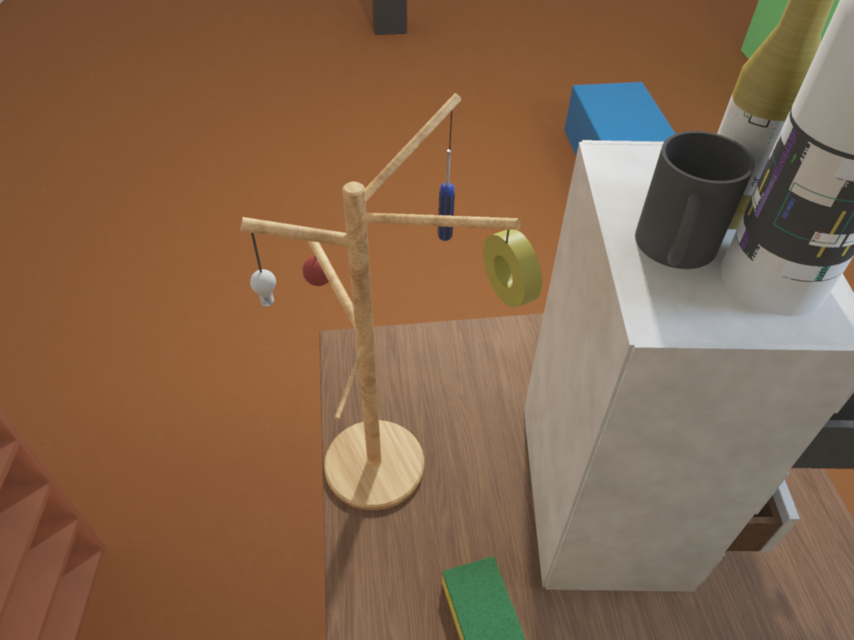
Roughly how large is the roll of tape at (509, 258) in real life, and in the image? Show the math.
True size ~ 6.8 cm
Edge pixels: (499, 232), (526, 303)
Size in pixels = sqrt((526 - 499)**2 + (303 - 232)**2) = 76 px
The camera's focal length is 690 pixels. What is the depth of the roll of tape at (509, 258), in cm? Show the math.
Distance = focal length * true size / size in pixels = 690 * 6.8 / 76 = 61.7 cm
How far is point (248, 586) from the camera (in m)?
1.680
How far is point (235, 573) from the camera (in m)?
1.701
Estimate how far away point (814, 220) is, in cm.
50.7
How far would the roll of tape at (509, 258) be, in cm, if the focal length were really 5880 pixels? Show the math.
Distance = focal length * true size / size in pixels = 5880 * 6.8 / 76 = 526.1 cm
